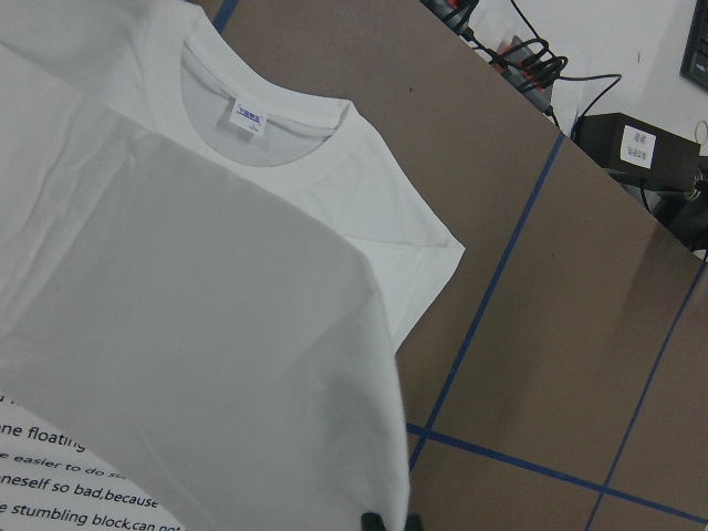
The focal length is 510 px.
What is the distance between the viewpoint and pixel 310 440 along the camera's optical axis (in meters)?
0.230

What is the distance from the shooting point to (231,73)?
1.392 ft

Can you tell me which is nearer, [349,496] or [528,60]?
[349,496]

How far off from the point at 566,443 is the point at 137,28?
0.723 m

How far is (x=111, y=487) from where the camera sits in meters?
0.425

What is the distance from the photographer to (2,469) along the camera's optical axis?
1.257 feet

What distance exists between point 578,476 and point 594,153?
1.565 ft

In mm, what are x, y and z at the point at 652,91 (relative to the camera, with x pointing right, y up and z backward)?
(494, 295, -852)

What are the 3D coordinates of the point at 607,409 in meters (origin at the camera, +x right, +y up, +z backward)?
(0.380, -0.212, -0.771)

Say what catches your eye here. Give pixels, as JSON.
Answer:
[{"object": "held cloth", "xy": [221, 333]}]

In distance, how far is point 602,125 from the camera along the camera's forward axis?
746 mm

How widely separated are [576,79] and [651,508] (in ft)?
2.405

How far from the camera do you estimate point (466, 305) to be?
1.952 ft

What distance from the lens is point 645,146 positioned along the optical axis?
76.8 cm

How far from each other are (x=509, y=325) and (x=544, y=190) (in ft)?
0.559

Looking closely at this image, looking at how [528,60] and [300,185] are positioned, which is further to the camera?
[528,60]

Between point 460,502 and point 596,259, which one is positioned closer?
point 460,502

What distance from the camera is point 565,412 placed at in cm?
72.1
